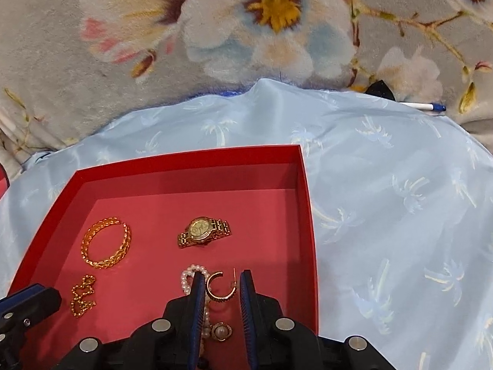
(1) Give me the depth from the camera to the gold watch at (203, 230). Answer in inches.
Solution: Approx. 7.5 in
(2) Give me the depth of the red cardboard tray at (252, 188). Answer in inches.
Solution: Approx. 8.7 in
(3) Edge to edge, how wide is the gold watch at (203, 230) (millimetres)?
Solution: Approx. 23 mm
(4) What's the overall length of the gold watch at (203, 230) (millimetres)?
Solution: Approx. 44 mm
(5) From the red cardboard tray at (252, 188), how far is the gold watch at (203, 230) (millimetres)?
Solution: Approx. 65 mm
